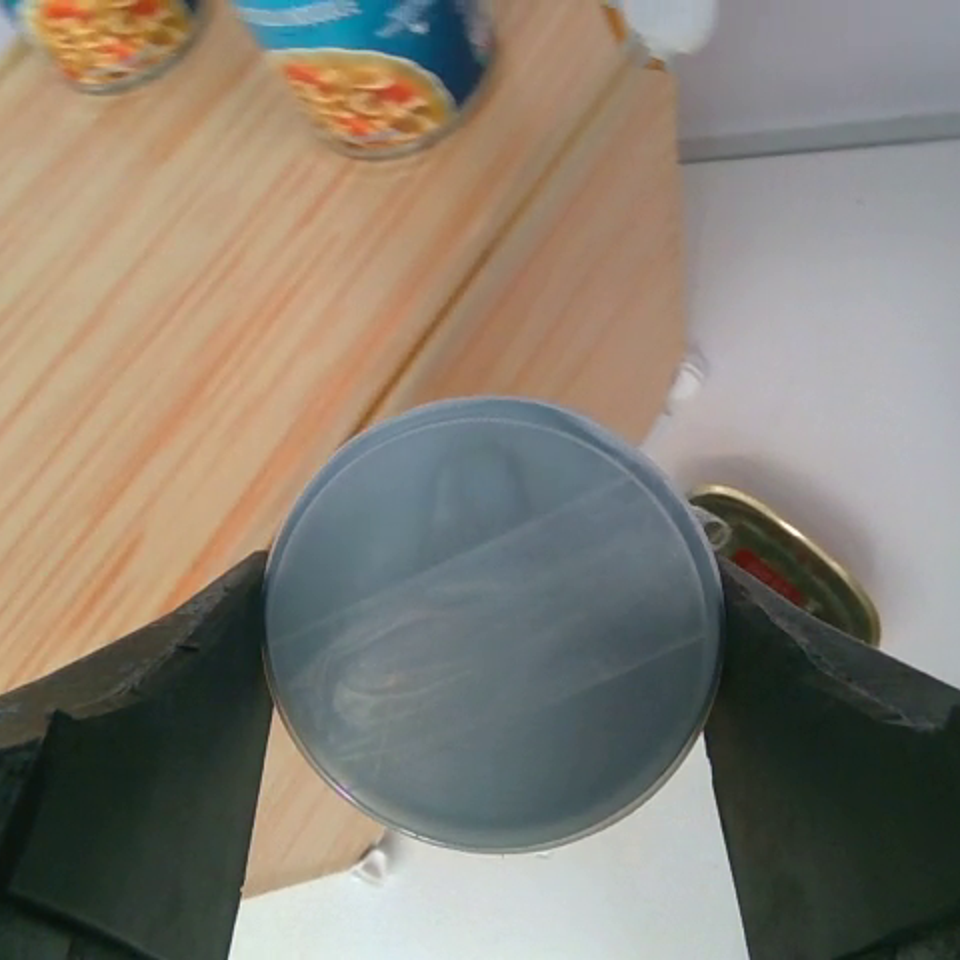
Q: How wide is the small pale-lidded can, for grasping purposes? (in metres) A rough figure will do.
A: 0.07 m.
